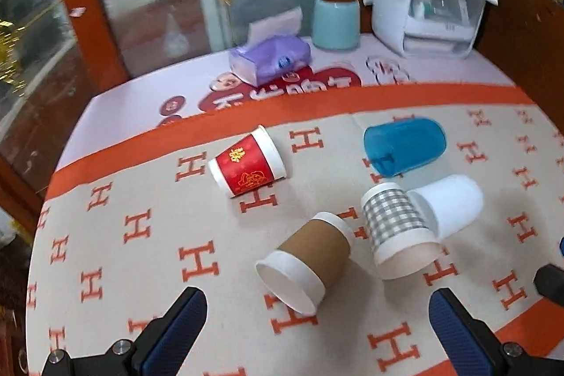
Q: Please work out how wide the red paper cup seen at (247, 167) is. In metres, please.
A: Approximately 0.079 metres.
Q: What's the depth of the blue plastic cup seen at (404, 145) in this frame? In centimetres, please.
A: It's roughly 31.0 centimetres from the lens.
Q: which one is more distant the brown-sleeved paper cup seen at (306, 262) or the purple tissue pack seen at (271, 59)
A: The purple tissue pack lies farther out.
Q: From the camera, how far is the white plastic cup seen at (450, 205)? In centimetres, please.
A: Looks like 26.9 centimetres.
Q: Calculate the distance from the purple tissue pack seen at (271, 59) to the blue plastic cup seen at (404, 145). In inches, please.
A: ~11.9 inches
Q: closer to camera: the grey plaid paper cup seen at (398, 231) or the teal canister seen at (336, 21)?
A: The grey plaid paper cup is closer to the camera.
